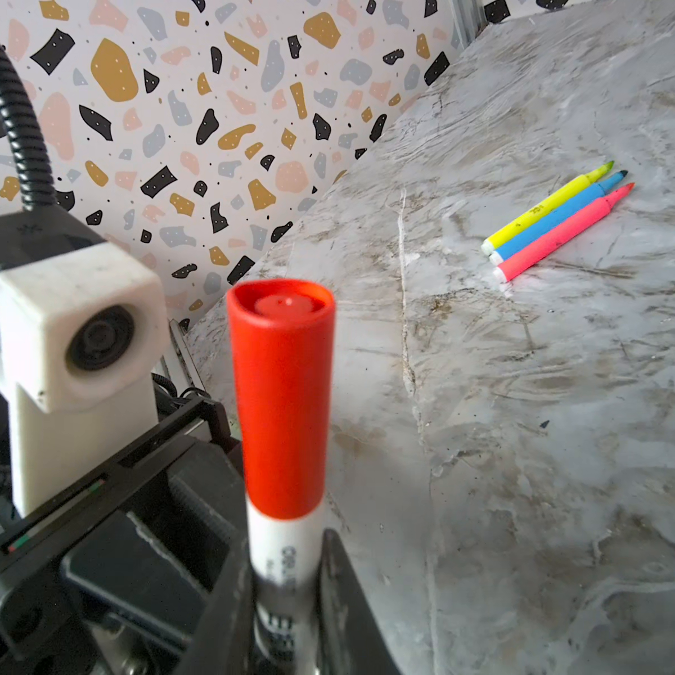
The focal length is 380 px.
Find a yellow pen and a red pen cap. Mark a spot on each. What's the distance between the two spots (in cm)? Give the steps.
Yellow pen: pixel (581, 181), depth ≈ 33.2 cm
Red pen cap: pixel (292, 448), depth ≈ 6.1 cm
Offset across the image ≈ 29.4 cm
Depth offset = 33.2 − 6.1 = 27.1 cm
Total distance = √(offset across the image² + depth offset²) = √(29.4² + 27.1²) = 40.0 cm
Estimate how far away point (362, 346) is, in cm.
38.4
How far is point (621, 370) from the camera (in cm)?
24.6
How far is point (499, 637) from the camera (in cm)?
20.7
